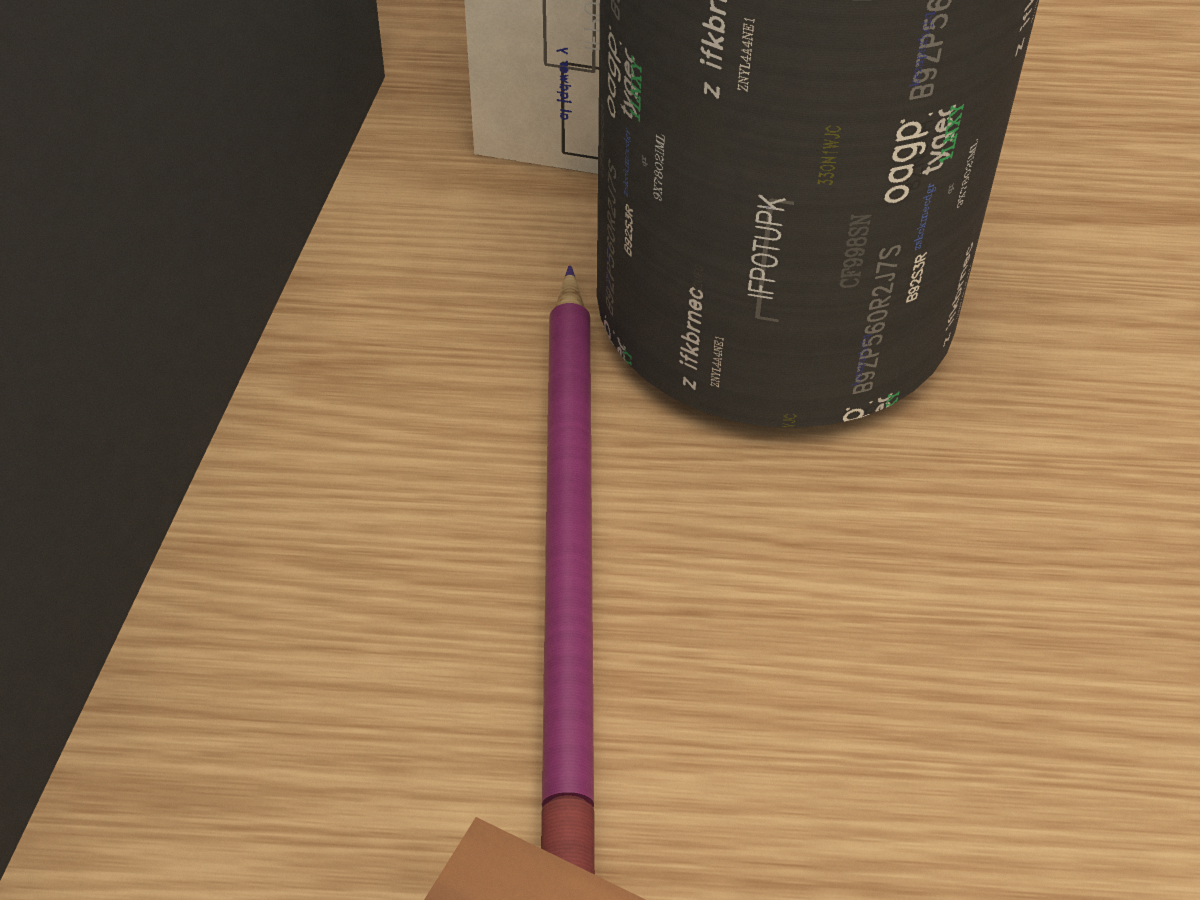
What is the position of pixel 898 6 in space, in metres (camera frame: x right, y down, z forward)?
(0.041, -0.061, 0.219)

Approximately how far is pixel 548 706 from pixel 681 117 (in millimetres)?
92

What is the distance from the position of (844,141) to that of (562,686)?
0.305 ft

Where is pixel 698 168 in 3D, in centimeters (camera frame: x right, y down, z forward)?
(1.5, -4.4, 24.7)

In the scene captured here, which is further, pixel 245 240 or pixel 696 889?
pixel 245 240

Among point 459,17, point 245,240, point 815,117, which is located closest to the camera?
point 815,117

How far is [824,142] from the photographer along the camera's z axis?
0.236 meters

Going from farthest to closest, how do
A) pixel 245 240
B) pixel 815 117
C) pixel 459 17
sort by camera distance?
1. pixel 459 17
2. pixel 245 240
3. pixel 815 117

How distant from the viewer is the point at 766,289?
26.0 cm

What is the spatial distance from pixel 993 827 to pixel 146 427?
0.148 metres

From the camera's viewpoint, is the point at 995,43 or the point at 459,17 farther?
the point at 459,17

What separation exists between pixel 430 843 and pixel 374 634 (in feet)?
0.128

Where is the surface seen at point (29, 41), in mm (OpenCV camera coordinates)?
(-73, -52, 204)

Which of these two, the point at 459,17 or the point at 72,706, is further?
the point at 459,17

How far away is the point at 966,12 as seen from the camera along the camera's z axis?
0.224 meters

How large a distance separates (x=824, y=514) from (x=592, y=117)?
0.330 feet

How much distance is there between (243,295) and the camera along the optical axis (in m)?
0.294

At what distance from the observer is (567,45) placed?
0.315 meters

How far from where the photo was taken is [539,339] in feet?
1.006

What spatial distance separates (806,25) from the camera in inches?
8.71

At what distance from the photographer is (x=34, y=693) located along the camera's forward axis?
0.235 metres

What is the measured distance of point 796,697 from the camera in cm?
25.6

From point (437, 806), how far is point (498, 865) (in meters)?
0.054
